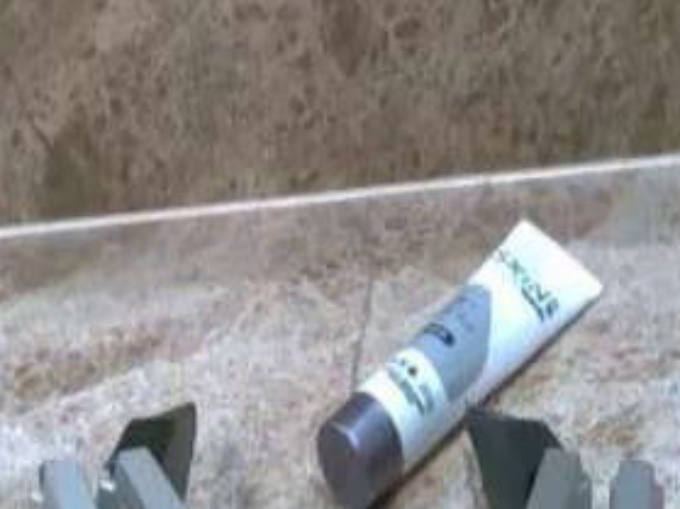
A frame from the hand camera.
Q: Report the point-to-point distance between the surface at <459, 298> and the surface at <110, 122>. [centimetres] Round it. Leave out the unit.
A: 16
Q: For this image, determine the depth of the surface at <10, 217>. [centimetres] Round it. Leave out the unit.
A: 34
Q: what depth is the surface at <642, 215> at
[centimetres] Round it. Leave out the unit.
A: 29
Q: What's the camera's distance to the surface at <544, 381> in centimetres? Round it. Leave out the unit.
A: 24
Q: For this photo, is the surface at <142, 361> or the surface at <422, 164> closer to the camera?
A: surface at <142, 361>
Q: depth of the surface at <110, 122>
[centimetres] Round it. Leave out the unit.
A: 32
